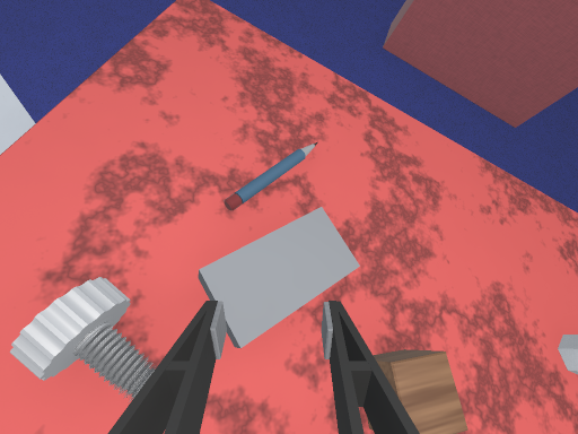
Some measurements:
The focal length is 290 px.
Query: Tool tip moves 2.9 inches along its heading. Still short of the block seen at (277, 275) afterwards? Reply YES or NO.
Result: NO
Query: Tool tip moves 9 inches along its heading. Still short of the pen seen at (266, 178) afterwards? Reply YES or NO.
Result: NO
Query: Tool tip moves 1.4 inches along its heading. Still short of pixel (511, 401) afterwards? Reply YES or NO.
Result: NO
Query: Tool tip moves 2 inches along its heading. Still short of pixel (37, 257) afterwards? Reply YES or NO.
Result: NO
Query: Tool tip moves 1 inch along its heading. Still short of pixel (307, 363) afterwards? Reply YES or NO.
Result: NO
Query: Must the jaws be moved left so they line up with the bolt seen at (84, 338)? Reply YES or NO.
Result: YES
